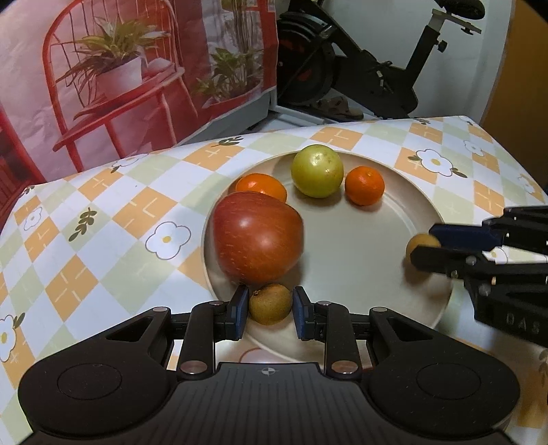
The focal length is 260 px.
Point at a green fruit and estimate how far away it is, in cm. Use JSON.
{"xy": [316, 167], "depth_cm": 20.8}
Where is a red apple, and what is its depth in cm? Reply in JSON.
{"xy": [257, 232], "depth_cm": 13.6}
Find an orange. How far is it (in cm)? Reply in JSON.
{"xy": [364, 182], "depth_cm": 21.2}
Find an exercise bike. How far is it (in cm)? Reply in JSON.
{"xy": [311, 68], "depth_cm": 101.3}
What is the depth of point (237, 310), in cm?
11.5
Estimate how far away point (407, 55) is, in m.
0.894
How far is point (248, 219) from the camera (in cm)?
13.9
